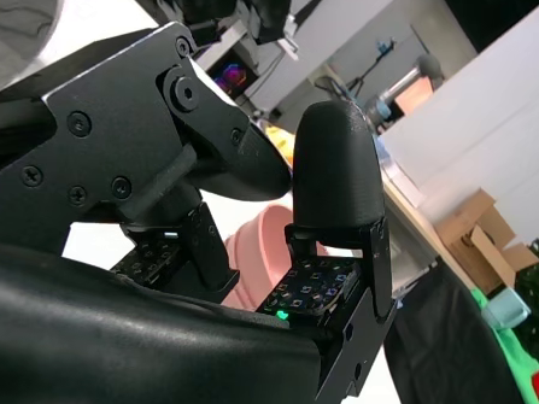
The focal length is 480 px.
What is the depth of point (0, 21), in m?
1.702
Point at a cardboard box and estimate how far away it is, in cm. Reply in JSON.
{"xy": [475, 232], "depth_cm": 203.6}
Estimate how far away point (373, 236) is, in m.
0.126
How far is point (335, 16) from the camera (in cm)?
276.5
